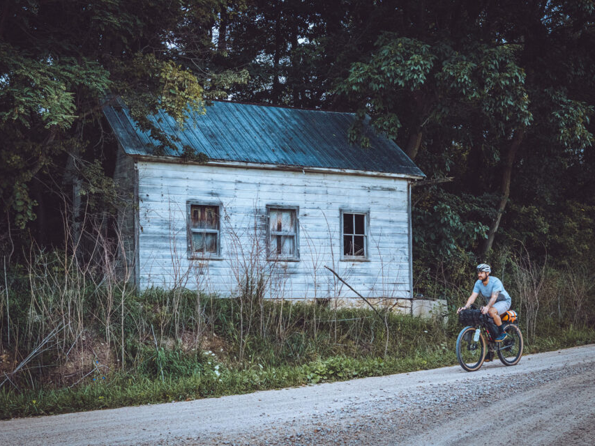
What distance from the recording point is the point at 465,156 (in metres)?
27.3

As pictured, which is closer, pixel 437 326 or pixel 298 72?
pixel 437 326

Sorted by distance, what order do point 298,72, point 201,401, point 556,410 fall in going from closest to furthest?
point 556,410 → point 201,401 → point 298,72

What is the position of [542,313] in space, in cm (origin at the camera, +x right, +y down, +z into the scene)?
(599, 221, 1560)

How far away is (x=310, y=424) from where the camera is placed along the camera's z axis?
692cm

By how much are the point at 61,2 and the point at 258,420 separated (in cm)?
1070

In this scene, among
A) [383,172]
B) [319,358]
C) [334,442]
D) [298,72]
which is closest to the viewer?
[334,442]

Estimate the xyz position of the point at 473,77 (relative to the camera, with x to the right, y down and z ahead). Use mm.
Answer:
(4885, -4044, 17700)

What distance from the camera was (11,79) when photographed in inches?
453

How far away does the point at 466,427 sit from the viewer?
6.64 meters

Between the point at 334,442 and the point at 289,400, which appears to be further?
the point at 289,400

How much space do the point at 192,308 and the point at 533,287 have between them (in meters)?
8.28

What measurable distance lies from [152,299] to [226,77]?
5.40 metres

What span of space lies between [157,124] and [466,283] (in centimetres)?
1068

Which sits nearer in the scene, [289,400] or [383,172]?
[289,400]

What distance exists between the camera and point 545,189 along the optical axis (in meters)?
23.2

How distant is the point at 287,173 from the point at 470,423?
10.3 metres

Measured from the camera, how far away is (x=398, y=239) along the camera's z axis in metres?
17.6

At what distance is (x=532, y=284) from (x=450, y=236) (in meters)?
4.11

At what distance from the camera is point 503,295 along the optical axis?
447 inches

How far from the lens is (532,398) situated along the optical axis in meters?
8.01

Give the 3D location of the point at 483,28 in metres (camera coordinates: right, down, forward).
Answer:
(6.03, -6.29, 20.61)

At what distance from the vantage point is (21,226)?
504 inches
